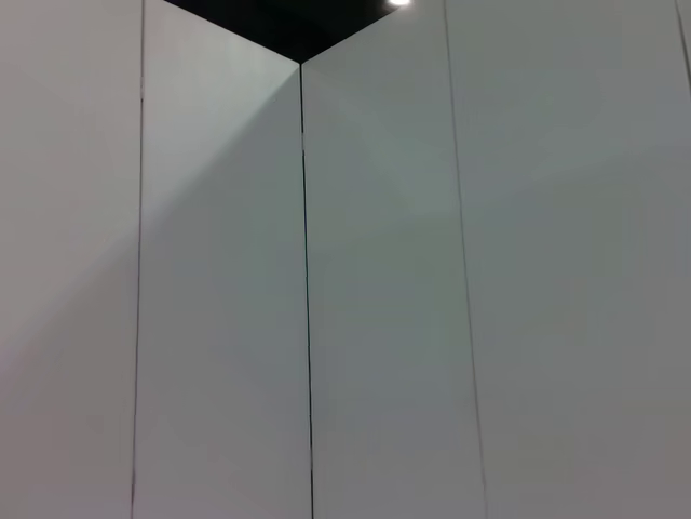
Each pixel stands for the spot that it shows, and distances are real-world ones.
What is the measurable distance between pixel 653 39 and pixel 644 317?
389mm

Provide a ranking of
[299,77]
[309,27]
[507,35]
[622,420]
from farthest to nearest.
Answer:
[309,27] > [299,77] > [507,35] > [622,420]

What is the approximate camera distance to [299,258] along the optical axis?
1.38 m

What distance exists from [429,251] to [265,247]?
34.3 cm

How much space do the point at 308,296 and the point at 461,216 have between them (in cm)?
40.4

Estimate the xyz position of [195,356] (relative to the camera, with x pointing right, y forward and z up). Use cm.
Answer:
(-25.0, 116.0, -16.3)

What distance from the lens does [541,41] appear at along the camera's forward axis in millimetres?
1059

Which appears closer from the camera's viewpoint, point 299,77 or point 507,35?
point 507,35

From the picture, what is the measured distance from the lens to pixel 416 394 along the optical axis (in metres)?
1.16

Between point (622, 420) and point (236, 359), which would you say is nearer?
point (622, 420)

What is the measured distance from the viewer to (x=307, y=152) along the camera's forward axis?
4.720ft

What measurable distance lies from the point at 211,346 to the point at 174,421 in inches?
5.72

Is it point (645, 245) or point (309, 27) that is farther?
point (309, 27)

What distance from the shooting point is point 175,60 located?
1233 mm

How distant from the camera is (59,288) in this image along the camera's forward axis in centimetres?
100.3

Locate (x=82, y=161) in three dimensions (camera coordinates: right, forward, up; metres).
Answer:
(-0.409, 1.062, 0.163)

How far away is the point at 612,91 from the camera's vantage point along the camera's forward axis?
966mm

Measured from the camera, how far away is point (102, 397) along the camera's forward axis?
1.02 m

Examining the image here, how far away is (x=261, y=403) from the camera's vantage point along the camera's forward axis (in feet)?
4.11

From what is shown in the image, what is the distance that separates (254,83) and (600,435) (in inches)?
36.65

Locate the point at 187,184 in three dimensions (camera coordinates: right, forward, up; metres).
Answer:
(-0.276, 1.207, 0.145)

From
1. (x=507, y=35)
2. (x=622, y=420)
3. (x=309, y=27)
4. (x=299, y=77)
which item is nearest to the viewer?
(x=622, y=420)

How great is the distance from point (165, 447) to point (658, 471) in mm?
738
